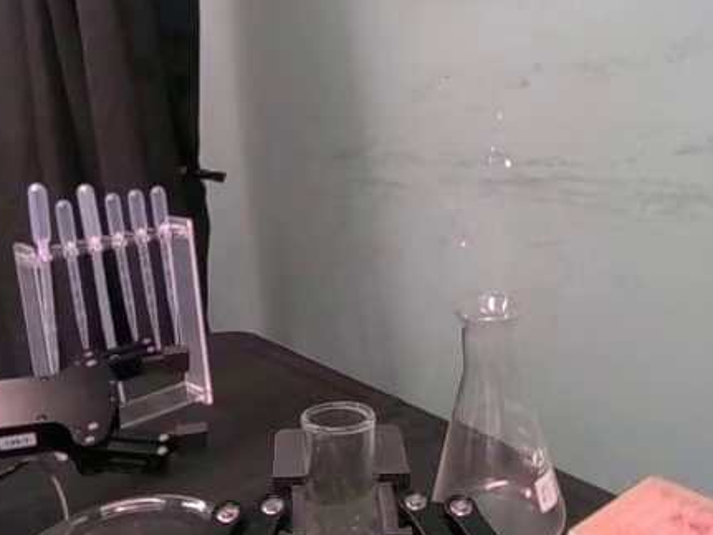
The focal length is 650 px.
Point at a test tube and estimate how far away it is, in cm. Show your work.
Location: (341, 474)
Opposite edges: (305, 492), (378, 490)
Size in pixels = √((378 - 305)² + (492 - 490)²) = 73 px
Physical size ≈ 1.7 cm
Depth = focal length × physical size / size in pixels = 650 × 1.7 / 73 = 15.1 cm
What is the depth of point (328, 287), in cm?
119.5
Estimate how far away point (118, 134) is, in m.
0.965
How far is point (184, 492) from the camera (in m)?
0.508
